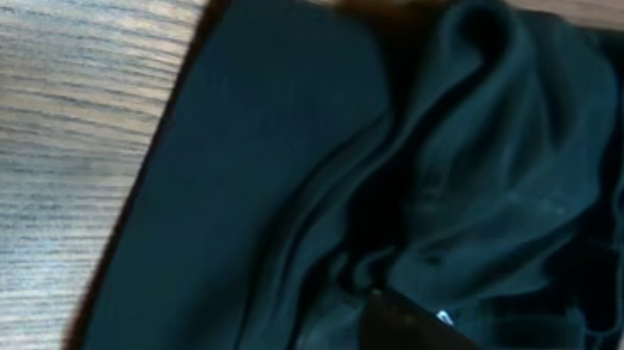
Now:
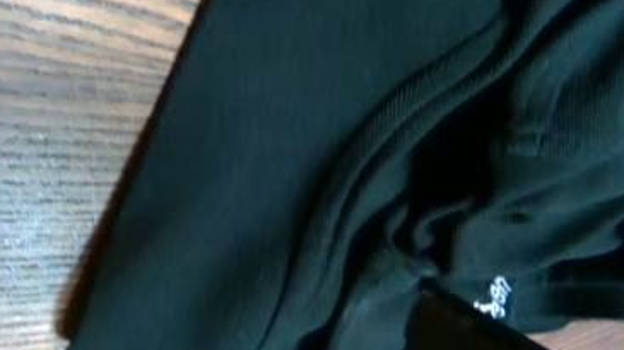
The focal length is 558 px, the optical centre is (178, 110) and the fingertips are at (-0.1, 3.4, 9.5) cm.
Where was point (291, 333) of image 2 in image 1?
out of view
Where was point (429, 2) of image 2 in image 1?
[337, 101]
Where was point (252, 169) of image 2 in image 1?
[214, 226]
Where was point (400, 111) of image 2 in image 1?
[327, 179]
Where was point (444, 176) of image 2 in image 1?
[372, 226]
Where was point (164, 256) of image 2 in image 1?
[147, 295]
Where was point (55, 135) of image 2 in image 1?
[61, 202]
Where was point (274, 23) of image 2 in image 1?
[224, 115]
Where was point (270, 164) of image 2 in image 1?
[228, 221]
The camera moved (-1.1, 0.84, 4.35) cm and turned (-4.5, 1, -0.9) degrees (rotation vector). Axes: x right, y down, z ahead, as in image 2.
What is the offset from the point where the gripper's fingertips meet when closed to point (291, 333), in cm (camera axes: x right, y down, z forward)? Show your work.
In image 1: out of view, so can't triangulate
Depth ≈ 16.6 cm
Right of the camera = (x − centre x) × depth / focal length = (291 − 178) × 16.6 / 558 = 3.4 cm
Down from the camera = (y − centre y) × depth / focal length = (333 − 110) × 16.6 / 558 = 6.6 cm
Offset = (right, down, depth) − fingertips = (3.4, 6.6, 16.6) − (-0.1, 3.4, 9.5) = (3.5, 3.2, 7.1) cm
If I closed now, would that point be between the fingertips? no
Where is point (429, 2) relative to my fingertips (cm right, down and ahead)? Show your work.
In image 1: (337, 101)
Lens distortion: small
Without the rotation = (337, 101) rotated by (4.5, -1, 0.9) degrees = (328, 60)
Disparity in x = 328 − 429 = -101 px
Pixels from centre = 328 − 178 = 150 px
Depth = (focal length × move right − pixels from centre × move ahead) / disparity = (558 × (-1.1) − 150 × 4.35) / (-101) = (-613.8 − 652.5) / (-101) = -1266.3 / (-101) = 12.5 cm
Right of the camera = (x − centre x) × depth / focal length = (429 − 178) × 12.5 / 558 = 5.6 cm
Down from the camera = (y − centre y) × depth / focal length = (2 − 110) × 12.5 / 558 = -2.4 cm
Offset = (right, down, depth) − fingertips = (5.6, -2.4, 12.5) − (-0.1, 3.4, 9.5) = (5.7, -5.8, 3.0) cm
If I closed now, would that point be between the fingertips? no
